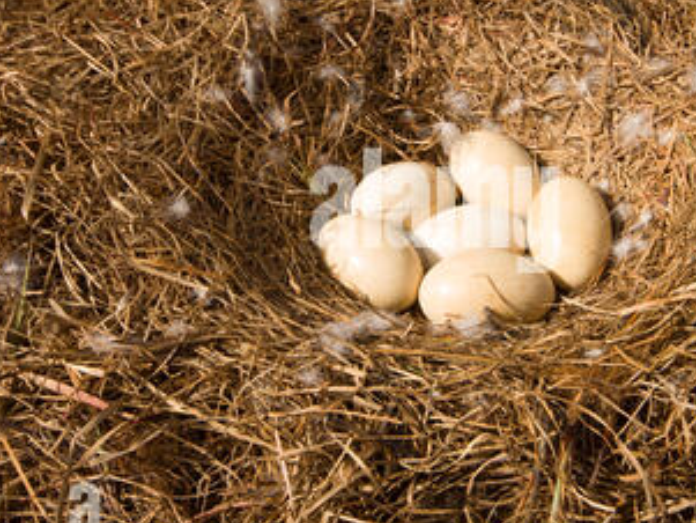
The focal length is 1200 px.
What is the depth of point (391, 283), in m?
0.922
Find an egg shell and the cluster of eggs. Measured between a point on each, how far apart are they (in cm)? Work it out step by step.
Egg shell: at (486, 288), depth ≈ 88.8 cm
Cluster of eggs: at (468, 234), depth ≈ 95.4 cm
Gap across the image ≈ 4.1 cm
Depth gap = 95.4 − 88.8 = 6.6 cm
Total distance = √(gap across the image² + depth gap²) = √(4.1² + 6.6²) = 7.8 cm
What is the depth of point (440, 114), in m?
1.056
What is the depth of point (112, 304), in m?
0.827
